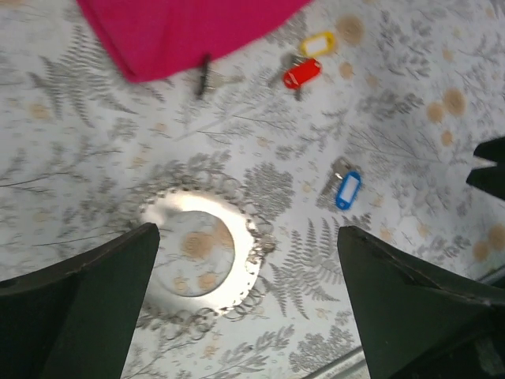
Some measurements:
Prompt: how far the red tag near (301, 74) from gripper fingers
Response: ~25.6 centimeters.

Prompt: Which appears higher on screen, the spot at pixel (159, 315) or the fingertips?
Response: The fingertips.

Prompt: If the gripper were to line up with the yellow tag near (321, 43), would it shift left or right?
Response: Right.

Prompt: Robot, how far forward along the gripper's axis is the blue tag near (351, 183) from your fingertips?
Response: ~16.0 centimeters.

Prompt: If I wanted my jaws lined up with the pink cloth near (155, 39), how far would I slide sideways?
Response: Left by 9.0 centimeters.

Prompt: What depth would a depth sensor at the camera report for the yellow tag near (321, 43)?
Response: ~36.0 centimeters.

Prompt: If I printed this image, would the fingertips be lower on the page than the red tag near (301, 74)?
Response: Yes.

